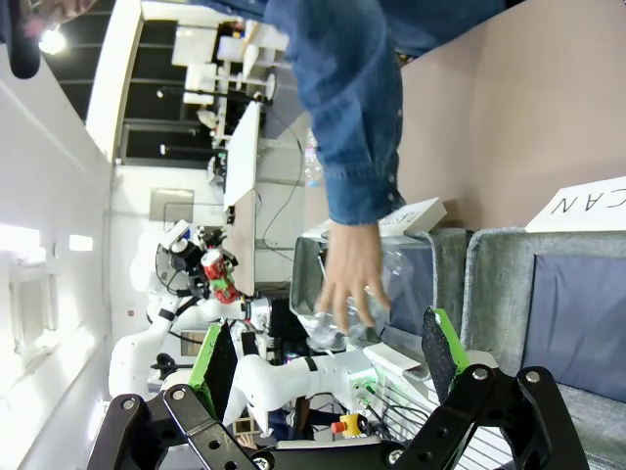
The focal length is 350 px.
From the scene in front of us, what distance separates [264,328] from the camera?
6.584 ft

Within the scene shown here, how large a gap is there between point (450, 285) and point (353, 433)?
0.78m

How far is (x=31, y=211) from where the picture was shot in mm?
2392

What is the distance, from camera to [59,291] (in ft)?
9.65

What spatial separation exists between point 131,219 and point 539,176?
586.7 centimetres

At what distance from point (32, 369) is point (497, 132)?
323.8 centimetres

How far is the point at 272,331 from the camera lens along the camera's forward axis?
1.97 metres

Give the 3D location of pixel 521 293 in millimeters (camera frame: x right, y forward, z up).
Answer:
(270, 406, -67)

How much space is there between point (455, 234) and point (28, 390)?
3041 millimetres

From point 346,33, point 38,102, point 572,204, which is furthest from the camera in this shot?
point 38,102

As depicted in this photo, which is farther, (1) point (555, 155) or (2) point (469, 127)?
(2) point (469, 127)

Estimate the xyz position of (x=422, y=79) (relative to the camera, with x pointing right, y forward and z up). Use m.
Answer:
(0.211, 0.624, 0.315)

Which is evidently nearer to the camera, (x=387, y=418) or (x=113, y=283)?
(x=387, y=418)

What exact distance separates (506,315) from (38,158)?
3526 millimetres

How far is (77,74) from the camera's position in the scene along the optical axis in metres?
4.67

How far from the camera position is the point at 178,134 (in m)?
5.76

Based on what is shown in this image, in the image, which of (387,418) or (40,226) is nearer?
(387,418)

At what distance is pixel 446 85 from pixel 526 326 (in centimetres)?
42.2

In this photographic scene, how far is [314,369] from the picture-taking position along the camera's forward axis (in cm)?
97.1

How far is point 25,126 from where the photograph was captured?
7.056ft

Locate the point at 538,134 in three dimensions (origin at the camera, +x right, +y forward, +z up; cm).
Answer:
(30.0, 39.5, 14.3)

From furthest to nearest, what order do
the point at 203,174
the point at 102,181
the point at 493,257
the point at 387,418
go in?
the point at 203,174, the point at 102,181, the point at 387,418, the point at 493,257

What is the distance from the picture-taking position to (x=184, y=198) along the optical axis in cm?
568.5
